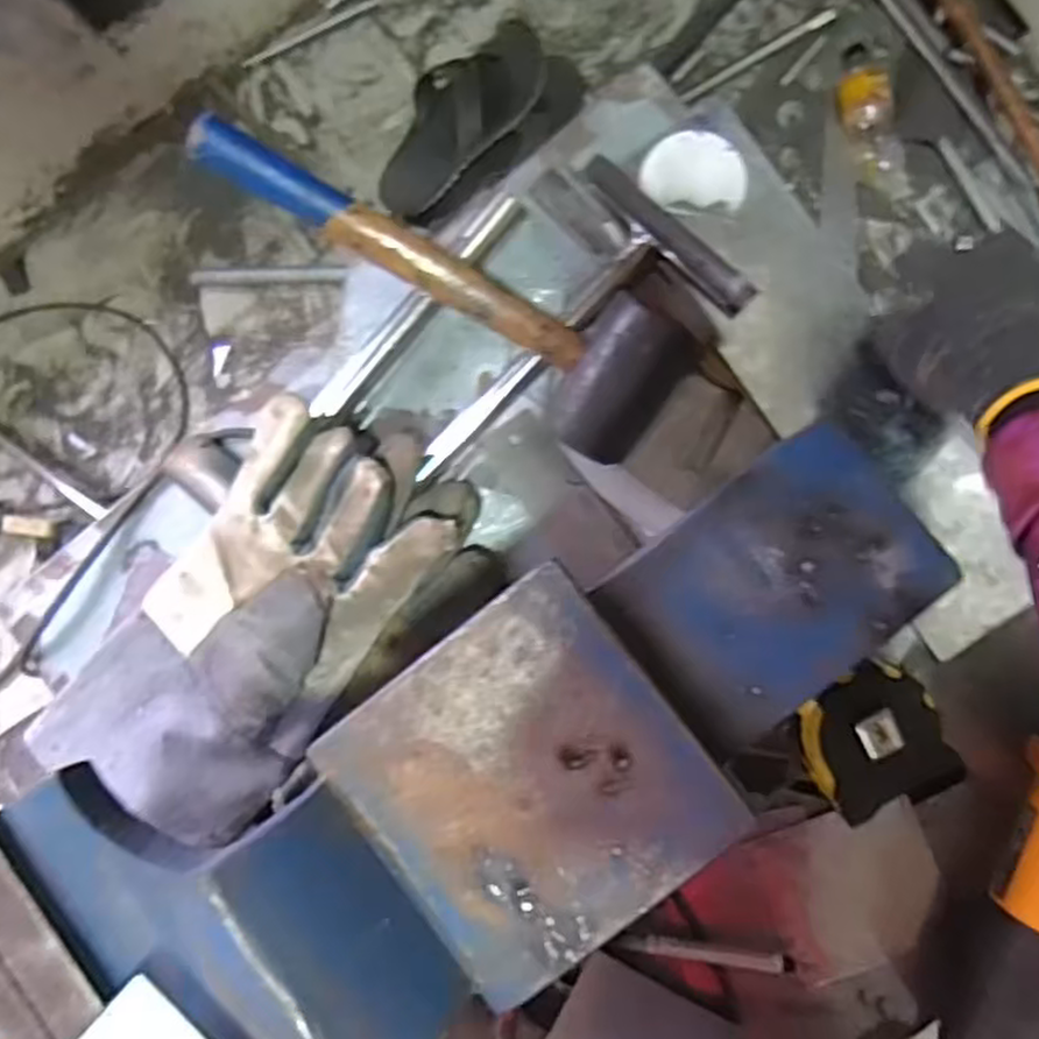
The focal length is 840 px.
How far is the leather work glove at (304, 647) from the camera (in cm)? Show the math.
Edge pixels: (412, 441), (137, 815)
Actual span ~ 29.9 cm
Span in the image = sqrt((412 - 137)**2 + (815 - 441)**2) = 464 px
Depth = focal length * actual span / span in the image = 840 * 29.9 / 464 = 54.1 cm
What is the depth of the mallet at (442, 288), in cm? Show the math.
Edge pixels: (192, 121), (440, 474)
Actual span ~ 26.1 cm
Span in the image = sqrt((440 - 192)**2 + (474 - 121)**2) = 431 px
Depth = focal length * actual span / span in the image = 840 * 26.1 / 431 = 50.9 cm
